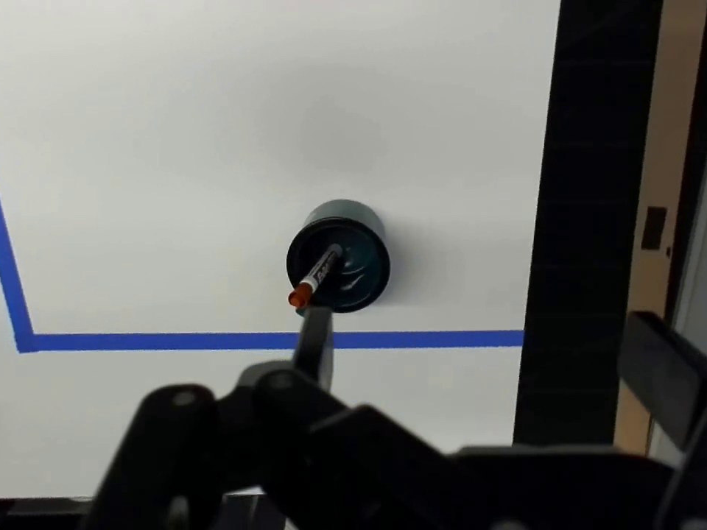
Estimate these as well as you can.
Seen from the camera, point 32,490 lies at a depth of 30.8 inches.
From the lens, point 477,352 is about 26.8 inches away.
From the look of it, point 562,397 is 74.7 inches from the camera.
The distance separating point 38,74 and point 32,490 is roughly 22.6 inches.
The distance between the lens and point 504,146 is 22.9 inches.
Taking depth into account, point 504,146 and point 562,397 are 61.4 inches apart.
